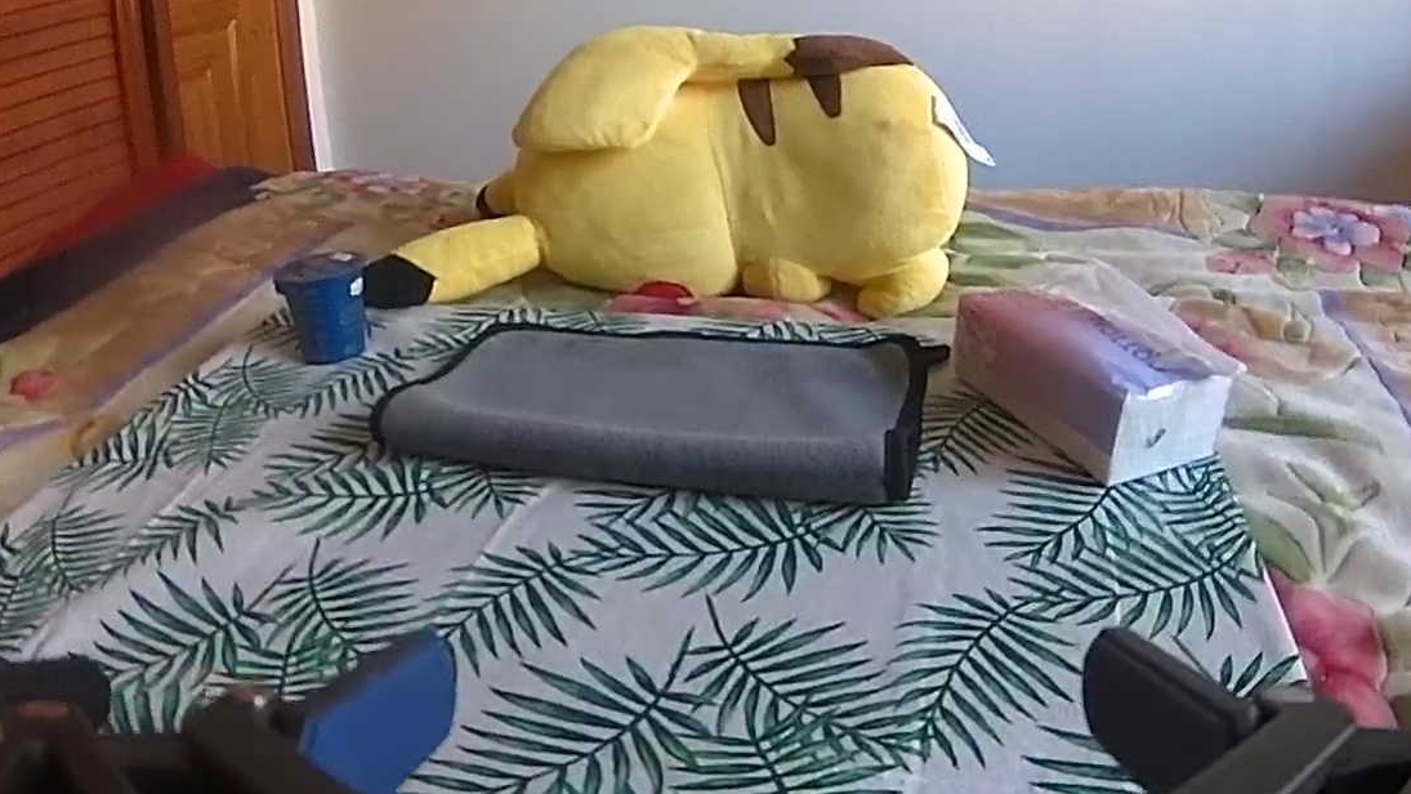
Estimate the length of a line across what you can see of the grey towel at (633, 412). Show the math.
Real size ≈ 30.0 cm
Edges: (378, 405), (920, 420)
Size in pixels = √((920 - 378)² + (420 - 405)²) = 542 px
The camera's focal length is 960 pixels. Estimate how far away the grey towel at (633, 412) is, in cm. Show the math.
Depth = focal length × real size / size in pixels = 960 × 30.0 / 542 = 53.1 cm
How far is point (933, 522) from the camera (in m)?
0.45
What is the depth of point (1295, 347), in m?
0.68
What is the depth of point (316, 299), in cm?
59.8
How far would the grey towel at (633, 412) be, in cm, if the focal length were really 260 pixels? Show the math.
Depth = focal length × real size / size in pixels = 260 × 30.0 / 542 = 14.4 cm
